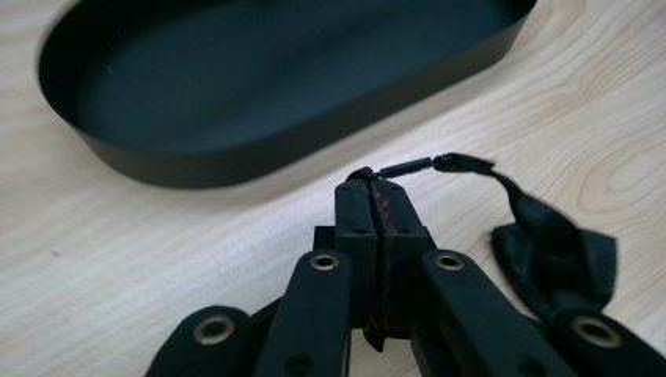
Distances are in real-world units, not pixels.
[request] Let me check the distance from the spot at (x=88, y=302) to the spot at (x=96, y=51).
[reply] 0.146 meters
[request] Let me check the distance from the bow seen at (x=553, y=252) to the black oval tray seen at (x=236, y=148).
[reply] 0.137 meters
[request] Let me check the distance from the spot at (x=327, y=300) to the spot at (x=629, y=239).
[reply] 0.169 meters
[request] Let me check the distance from the spot at (x=88, y=244) to the spot at (x=198, y=132).
[reply] 0.071 meters
[request] In this image, is the black oval tray seen at (x=236, y=148) over 0.21 meters away from the camera? Answer yes or no.
[reply] No
[request] I want the one farther from the camera, the spot at (x=327, y=300) or the bow seen at (x=553, y=252).
[reply] The bow seen at (x=553, y=252)
